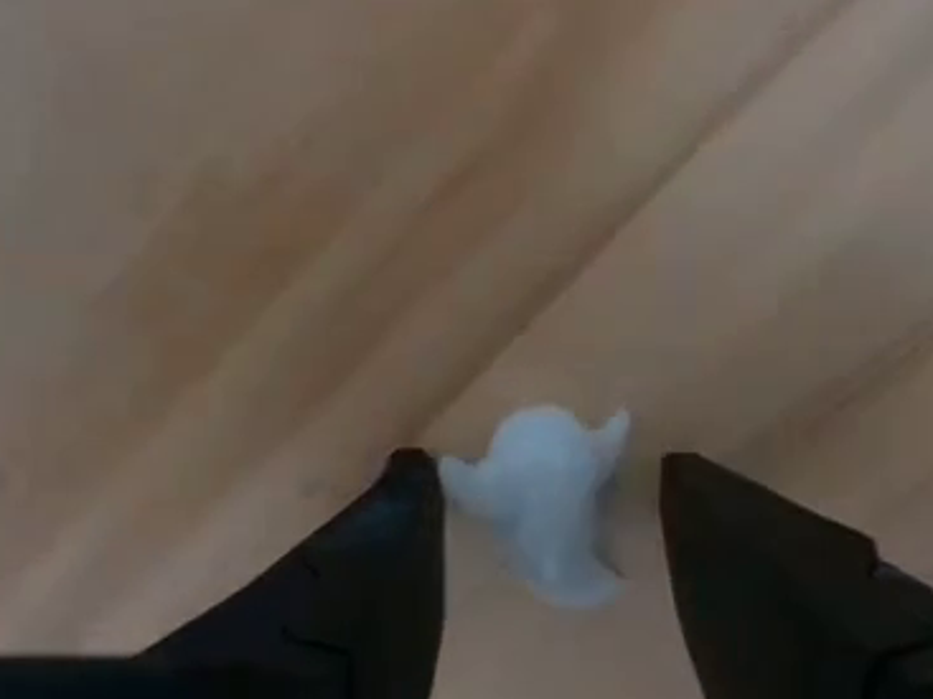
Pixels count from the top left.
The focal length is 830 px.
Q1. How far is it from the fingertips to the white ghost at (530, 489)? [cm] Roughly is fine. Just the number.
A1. 1

